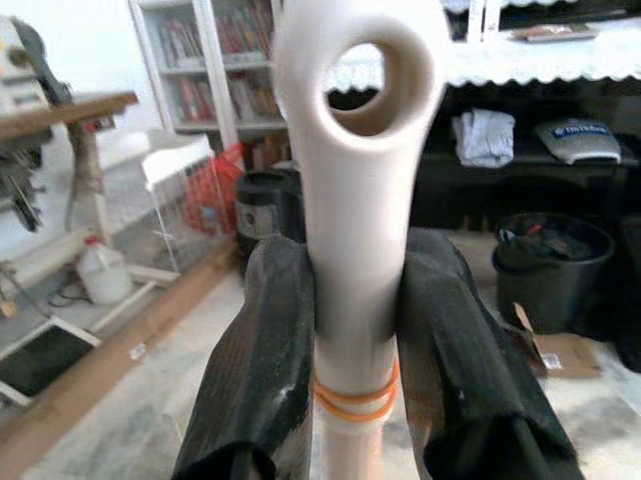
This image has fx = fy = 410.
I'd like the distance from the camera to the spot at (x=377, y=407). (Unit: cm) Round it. 11
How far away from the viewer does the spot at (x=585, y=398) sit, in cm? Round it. 88
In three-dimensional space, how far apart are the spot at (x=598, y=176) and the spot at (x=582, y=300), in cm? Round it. 32
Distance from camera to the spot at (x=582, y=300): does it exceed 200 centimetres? No.
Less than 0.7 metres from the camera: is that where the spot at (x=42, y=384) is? No.
